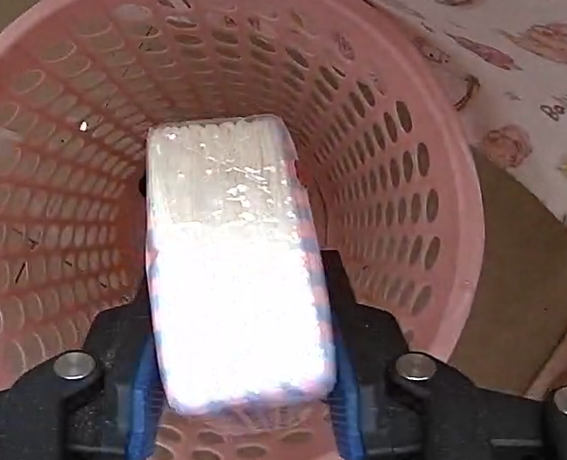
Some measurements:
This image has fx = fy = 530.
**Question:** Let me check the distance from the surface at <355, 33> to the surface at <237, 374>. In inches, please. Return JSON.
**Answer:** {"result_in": 6.8}

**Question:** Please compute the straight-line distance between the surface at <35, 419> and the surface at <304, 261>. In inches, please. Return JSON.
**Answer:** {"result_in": 1.9}

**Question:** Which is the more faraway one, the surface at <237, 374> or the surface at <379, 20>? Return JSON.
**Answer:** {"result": "surface at <379, 20>"}

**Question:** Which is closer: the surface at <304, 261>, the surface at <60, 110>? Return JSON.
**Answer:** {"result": "surface at <304, 261>"}

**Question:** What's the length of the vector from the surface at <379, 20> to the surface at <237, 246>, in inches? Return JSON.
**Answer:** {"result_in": 6.0}

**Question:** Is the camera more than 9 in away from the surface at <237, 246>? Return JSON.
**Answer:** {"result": false}

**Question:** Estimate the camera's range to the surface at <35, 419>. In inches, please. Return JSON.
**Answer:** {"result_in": 2.6}

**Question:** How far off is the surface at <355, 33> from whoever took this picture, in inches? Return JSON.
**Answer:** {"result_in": 8.4}

